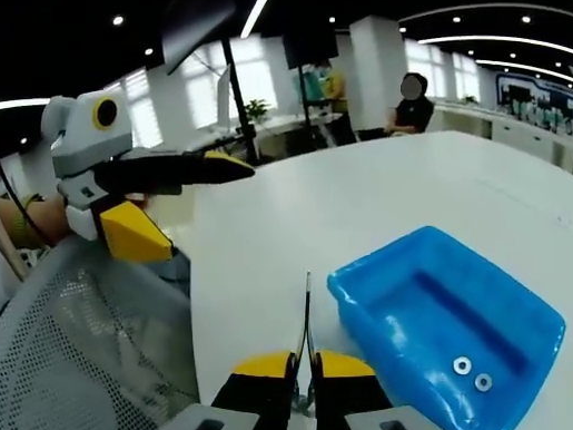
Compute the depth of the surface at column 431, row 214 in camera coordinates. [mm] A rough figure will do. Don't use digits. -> Three hundred eight millimetres
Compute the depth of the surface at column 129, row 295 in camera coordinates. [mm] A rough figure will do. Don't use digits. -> One hundred eighty-five millimetres
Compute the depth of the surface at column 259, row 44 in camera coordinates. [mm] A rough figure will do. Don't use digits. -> Three thousand four hundred fourteen millimetres
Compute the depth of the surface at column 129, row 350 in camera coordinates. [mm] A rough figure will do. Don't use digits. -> One hundred forty-seven millimetres
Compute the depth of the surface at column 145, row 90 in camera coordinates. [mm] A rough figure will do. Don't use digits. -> Three thousand one hundred twenty-three millimetres
